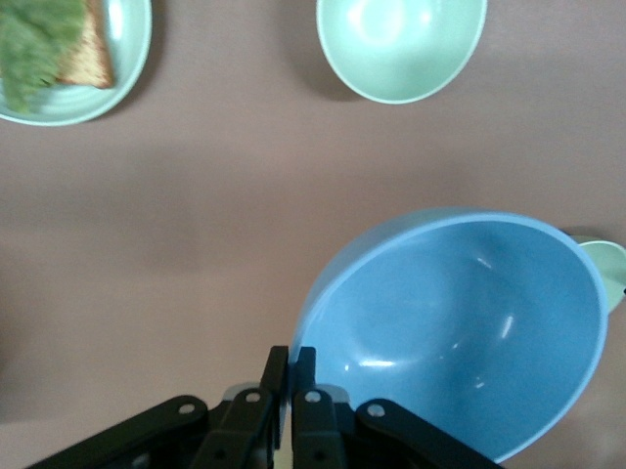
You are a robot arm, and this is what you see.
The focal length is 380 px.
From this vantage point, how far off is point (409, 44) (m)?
approximately 0.343 m
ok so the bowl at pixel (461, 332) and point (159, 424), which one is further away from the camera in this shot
the bowl at pixel (461, 332)
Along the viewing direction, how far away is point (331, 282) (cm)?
approximately 13.5 cm
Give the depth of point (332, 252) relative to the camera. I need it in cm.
approximately 44.3 cm
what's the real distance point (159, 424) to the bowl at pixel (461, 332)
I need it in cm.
approximately 15.6 cm
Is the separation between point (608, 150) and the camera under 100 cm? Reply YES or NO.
YES
